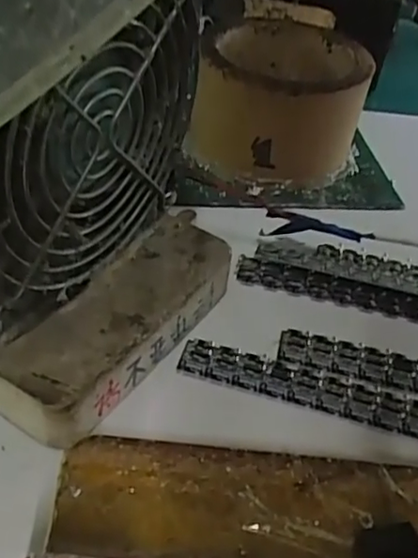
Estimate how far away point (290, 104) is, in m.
0.314
